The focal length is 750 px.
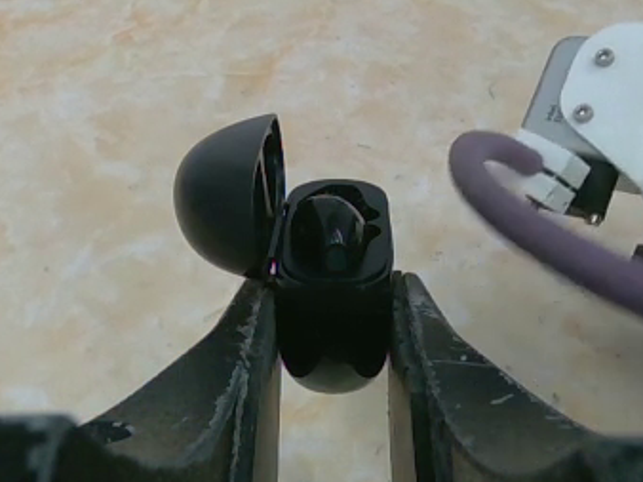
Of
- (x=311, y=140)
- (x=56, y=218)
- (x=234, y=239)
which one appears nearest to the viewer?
(x=234, y=239)

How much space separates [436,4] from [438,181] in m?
0.190

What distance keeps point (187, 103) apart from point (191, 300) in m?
0.144

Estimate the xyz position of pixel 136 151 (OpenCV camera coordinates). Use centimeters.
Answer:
(-10.1, -4.9, 40.5)

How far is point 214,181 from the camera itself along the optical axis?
0.123 meters

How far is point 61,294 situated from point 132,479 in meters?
0.314

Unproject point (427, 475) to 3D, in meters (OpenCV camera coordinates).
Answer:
(0.013, 0.028, 0.091)

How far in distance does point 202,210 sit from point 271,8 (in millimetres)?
420

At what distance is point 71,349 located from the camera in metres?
0.320

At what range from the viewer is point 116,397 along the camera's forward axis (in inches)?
12.08

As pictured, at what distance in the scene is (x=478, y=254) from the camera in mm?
371

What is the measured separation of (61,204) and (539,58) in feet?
1.050

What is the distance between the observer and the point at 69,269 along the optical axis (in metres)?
0.348

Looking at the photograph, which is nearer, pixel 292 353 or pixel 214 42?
pixel 292 353

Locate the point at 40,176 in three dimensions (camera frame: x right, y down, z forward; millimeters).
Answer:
(-146, -34, 388)

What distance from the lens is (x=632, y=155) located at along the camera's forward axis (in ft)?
0.673

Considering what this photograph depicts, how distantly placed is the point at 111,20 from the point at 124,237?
19.7 cm

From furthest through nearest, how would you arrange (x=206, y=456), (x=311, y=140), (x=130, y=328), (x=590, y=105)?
(x=311, y=140) → (x=130, y=328) → (x=590, y=105) → (x=206, y=456)

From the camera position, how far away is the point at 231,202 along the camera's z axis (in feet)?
0.399

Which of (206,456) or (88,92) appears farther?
(88,92)

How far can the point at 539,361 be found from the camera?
1.086 ft

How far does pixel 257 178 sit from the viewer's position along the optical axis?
12.4 cm

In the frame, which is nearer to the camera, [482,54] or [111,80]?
[111,80]
